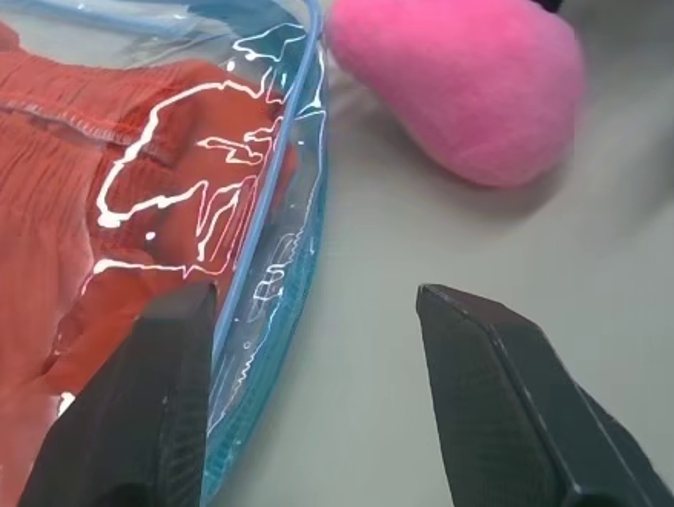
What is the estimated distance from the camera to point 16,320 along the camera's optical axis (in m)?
0.158

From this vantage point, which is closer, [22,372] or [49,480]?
[49,480]

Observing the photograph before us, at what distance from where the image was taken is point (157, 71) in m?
0.201

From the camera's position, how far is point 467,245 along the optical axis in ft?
0.642

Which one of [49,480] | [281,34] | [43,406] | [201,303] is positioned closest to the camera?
[49,480]

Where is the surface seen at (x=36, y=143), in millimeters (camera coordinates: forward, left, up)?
(180, 93, 34)

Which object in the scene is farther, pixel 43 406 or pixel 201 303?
pixel 43 406

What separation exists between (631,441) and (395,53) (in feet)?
0.509

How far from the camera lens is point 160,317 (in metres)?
0.077

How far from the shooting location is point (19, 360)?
0.153 meters

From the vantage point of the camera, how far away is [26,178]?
174 mm

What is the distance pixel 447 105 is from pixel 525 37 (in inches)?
1.18

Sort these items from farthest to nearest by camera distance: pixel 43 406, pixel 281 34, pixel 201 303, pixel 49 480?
pixel 281 34, pixel 43 406, pixel 201 303, pixel 49 480

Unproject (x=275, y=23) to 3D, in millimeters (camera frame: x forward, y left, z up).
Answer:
(228, 23, 87)

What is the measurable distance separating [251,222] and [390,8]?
8.3 cm

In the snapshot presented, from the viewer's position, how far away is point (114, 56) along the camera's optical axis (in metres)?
0.235

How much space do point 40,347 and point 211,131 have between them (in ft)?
0.279

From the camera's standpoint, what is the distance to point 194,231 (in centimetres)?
17.6

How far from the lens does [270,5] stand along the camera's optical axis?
0.763ft

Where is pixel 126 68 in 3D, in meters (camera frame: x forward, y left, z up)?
(0.220, 0.078, 0.069)

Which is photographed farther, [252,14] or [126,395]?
[252,14]

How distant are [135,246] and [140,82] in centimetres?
6.3
